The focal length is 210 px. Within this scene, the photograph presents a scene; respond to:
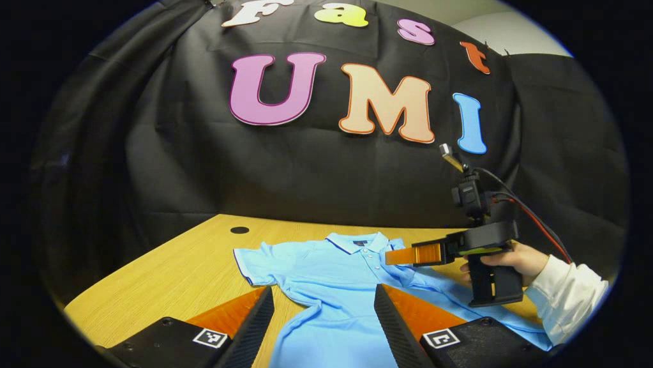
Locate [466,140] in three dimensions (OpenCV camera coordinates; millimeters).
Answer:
(497, -193, 594)

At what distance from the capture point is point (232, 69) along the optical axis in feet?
1.813

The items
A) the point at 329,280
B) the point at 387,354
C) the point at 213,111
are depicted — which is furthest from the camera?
the point at 213,111

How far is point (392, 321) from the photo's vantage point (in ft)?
0.289

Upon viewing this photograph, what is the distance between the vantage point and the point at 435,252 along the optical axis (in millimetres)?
211

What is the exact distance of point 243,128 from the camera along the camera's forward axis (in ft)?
1.908

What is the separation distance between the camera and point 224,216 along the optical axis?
0.598 m

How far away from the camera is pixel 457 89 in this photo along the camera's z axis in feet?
1.968

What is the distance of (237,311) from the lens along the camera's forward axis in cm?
8.7

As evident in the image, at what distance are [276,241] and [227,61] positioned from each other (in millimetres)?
709

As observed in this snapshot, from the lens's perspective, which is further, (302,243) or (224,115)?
(224,115)

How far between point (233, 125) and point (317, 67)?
348 millimetres

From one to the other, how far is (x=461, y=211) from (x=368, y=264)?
494 mm

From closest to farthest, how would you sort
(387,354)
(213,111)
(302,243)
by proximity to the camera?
1. (387,354)
2. (302,243)
3. (213,111)

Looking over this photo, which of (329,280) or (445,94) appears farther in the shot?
(445,94)

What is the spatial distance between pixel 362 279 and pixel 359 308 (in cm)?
8.0

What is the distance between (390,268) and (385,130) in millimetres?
458

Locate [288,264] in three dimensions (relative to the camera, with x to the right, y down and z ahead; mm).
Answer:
(-73, 171, 351)

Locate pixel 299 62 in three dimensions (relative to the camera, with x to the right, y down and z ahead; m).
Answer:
(-0.091, -0.469, 0.571)

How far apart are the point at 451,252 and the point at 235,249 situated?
378 millimetres

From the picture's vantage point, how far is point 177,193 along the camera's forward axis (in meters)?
0.563

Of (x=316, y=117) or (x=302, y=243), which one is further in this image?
(x=316, y=117)

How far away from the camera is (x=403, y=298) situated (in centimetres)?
10.7
